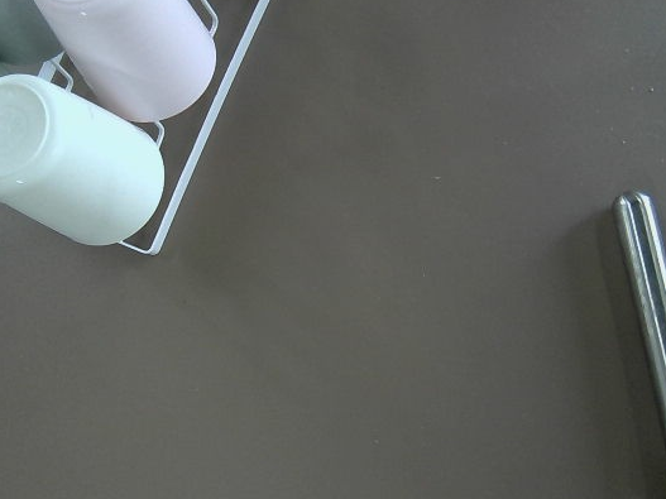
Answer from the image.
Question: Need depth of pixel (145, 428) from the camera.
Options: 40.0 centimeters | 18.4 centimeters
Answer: 40.0 centimeters

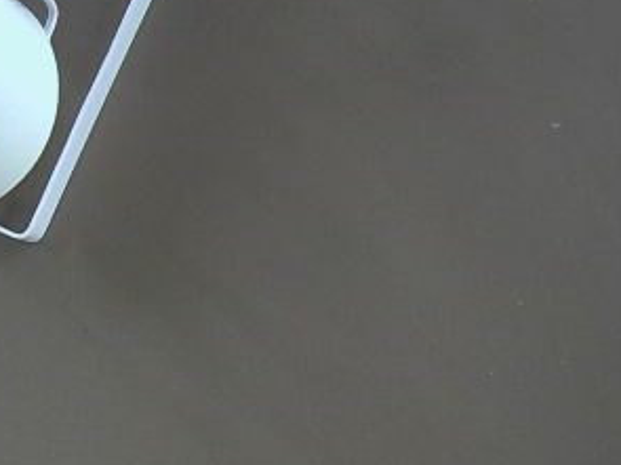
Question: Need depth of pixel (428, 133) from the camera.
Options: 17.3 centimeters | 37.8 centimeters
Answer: 37.8 centimeters

